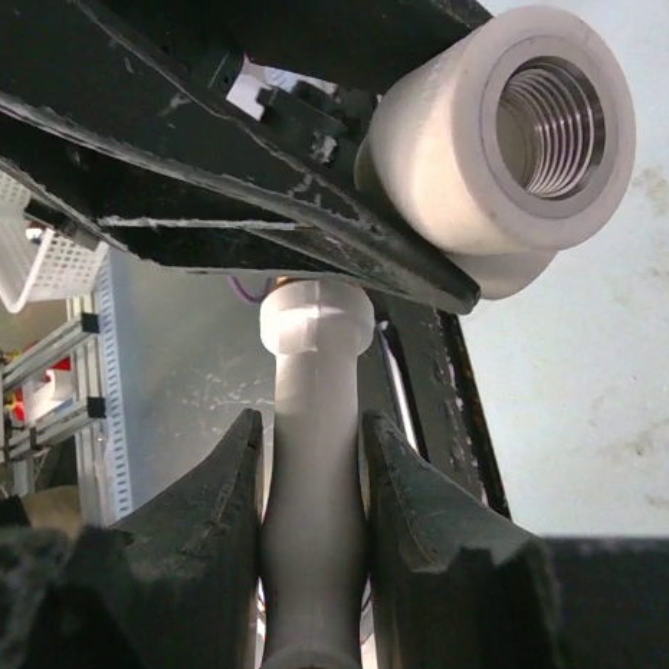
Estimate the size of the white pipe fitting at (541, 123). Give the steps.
Actual size: about 4.2 cm
Edge pixels: (409, 222), (619, 66)
Apparent size = sqrt((619 - 409)^2 + (222 - 66)^2) = 262 px
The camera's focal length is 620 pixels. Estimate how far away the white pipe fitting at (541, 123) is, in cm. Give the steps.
Distance from the camera = focal length * actual size / apparent size = 620 * 4.2 / 262 = 9.9 cm
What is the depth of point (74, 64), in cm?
8.8
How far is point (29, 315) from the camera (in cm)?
203.9
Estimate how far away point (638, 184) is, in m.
0.429
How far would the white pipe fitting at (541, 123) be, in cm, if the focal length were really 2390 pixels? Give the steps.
Distance from the camera = focal length * actual size / apparent size = 2390 * 4.2 / 262 = 38.3 cm
